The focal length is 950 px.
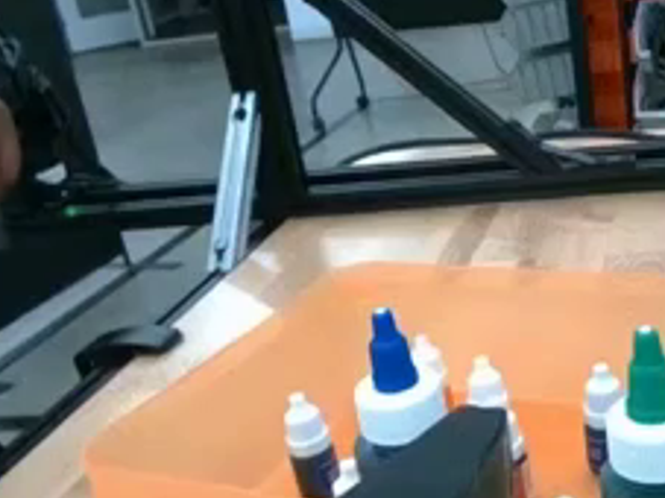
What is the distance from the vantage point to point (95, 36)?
430.0cm

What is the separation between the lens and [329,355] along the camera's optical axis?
0.445m

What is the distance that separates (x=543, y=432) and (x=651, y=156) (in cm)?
38.9

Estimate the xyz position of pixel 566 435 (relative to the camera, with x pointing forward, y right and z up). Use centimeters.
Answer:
(41.3, 10.4, -8.3)

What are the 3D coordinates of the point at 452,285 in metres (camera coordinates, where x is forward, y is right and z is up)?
(0.432, 0.055, -0.017)

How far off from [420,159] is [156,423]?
1.668 feet

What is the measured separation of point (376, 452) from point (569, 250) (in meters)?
0.369

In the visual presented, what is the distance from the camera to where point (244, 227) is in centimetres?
74.8

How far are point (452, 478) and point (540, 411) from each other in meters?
0.361

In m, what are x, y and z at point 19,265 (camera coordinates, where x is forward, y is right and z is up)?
(3.021, -0.867, -0.048)

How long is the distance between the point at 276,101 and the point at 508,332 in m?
0.420

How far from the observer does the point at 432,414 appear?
302 mm

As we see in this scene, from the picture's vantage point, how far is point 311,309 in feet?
1.444

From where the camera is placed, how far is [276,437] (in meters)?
0.420

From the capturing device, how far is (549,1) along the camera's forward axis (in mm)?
2587

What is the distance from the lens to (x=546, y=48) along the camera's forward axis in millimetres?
2628

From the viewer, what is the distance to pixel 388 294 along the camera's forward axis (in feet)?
1.484
